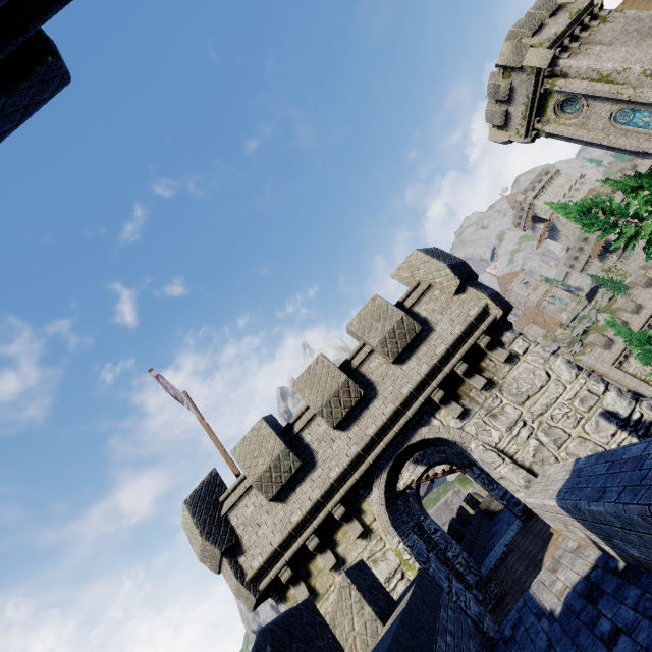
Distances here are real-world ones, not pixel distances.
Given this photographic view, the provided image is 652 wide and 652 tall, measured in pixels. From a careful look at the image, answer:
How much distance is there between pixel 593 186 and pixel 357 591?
92276 millimetres

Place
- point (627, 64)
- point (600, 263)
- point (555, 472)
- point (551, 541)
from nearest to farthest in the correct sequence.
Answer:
point (555, 472) < point (551, 541) < point (627, 64) < point (600, 263)

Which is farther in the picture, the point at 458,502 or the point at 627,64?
the point at 458,502

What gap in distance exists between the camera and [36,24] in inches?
55.6

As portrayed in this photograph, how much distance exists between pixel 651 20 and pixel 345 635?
37.5 meters

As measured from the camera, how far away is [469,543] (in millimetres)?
16219

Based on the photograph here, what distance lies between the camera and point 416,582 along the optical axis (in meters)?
6.20

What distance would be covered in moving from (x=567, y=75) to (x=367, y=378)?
1145 inches

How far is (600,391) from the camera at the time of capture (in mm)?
7934

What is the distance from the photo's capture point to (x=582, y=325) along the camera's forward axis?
71875 mm

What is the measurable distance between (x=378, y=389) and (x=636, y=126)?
95.7 ft

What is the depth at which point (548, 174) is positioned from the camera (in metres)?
74.2

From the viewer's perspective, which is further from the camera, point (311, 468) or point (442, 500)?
point (442, 500)

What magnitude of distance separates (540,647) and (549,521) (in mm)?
2414

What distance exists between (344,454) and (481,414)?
3.78 m

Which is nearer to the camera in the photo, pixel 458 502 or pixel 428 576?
pixel 428 576

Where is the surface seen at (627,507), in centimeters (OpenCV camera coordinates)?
(267, 161, 289)

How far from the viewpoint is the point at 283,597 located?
327 inches

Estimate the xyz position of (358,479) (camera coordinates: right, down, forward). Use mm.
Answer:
(843, 4027, 8562)

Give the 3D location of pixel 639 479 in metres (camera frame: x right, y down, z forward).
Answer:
(2.93, 1.43, 3.04)

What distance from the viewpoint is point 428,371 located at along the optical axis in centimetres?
901

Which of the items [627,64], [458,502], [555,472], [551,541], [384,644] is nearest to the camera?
[384,644]

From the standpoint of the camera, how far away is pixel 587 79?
23.0 m
